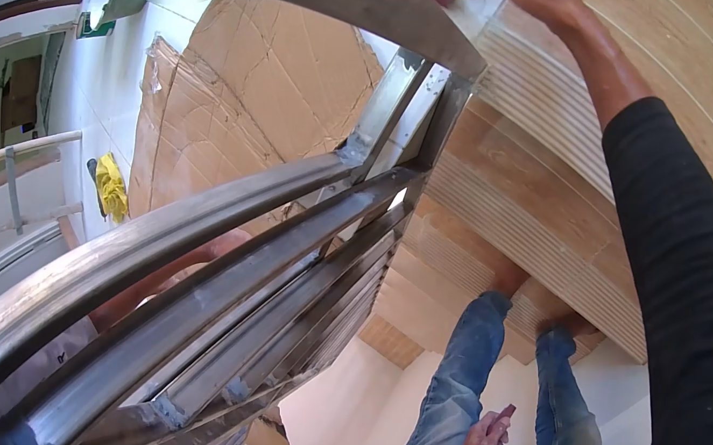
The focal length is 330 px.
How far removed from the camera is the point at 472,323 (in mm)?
767

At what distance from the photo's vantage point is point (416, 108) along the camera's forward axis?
0.45 meters

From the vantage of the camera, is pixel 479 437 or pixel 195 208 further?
pixel 479 437

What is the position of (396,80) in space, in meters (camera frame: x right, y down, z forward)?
(0.037, -0.149, 0.321)

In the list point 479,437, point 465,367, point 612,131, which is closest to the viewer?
point 612,131

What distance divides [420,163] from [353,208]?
26.7cm

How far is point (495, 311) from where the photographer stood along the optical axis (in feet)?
2.51

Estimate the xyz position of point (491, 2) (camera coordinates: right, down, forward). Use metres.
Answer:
(0.161, -0.301, 0.344)

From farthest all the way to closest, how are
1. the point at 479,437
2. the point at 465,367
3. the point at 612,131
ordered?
1. the point at 465,367
2. the point at 479,437
3. the point at 612,131

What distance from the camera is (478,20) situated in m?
0.36

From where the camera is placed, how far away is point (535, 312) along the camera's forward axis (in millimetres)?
870

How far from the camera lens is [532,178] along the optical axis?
577 mm

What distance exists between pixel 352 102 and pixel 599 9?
1.242 feet

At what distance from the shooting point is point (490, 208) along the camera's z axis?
643 millimetres

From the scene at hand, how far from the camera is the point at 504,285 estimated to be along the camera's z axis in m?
0.87

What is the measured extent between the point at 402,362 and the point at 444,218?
3.68 meters

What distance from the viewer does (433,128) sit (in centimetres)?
50.1

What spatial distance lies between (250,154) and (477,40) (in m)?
0.44

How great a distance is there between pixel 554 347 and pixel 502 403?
0.49 meters

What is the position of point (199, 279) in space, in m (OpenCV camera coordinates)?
(-0.102, 0.034, 0.193)

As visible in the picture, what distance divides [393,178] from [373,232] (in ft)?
0.52

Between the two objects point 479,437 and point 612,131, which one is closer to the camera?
point 612,131
